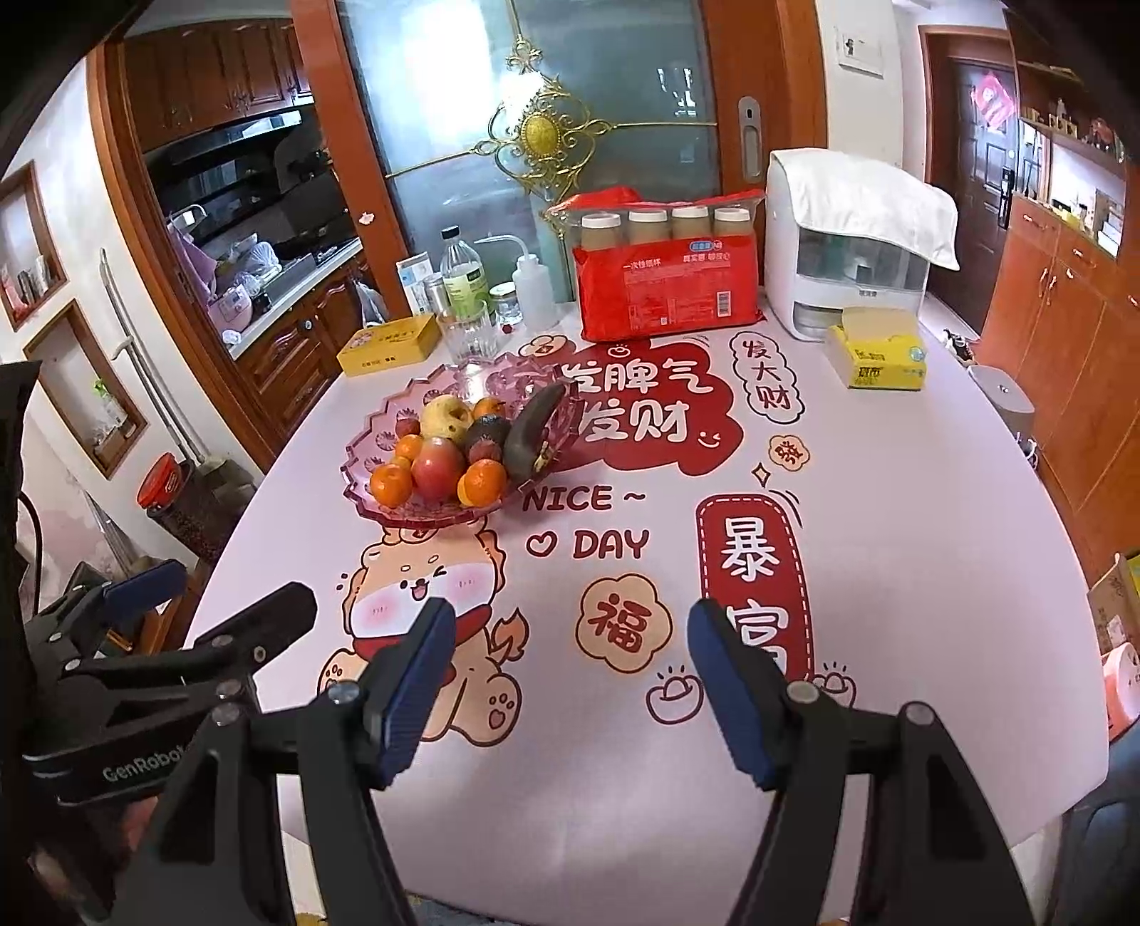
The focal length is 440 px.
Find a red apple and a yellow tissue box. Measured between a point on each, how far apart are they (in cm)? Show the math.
Red apple: pixel (437, 471), depth ≈ 42.8 cm
Yellow tissue box: pixel (876, 348), depth ≈ 46.2 cm
Gap in the image plane ≈ 57.7 cm
Depth gap = 46.2 - 42.8 = 3.4 cm
Distance = √(gap in the image plane² + depth gap²) = √(57.7² + 3.4²) = 57.8 cm
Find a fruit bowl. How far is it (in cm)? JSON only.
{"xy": [508, 377], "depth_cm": 53.2}
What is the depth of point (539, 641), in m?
0.352
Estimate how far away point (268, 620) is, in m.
0.108
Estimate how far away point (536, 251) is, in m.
0.733
